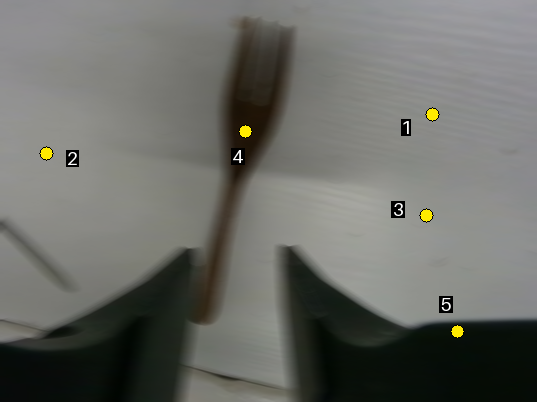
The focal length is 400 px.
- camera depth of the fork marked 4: 17.5 centimeters.
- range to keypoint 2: 19.9 centimeters.
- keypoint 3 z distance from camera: 18.7 centimeters.
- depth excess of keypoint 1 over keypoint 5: 13.3 centimeters.
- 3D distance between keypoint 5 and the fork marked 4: 15.0 centimeters.
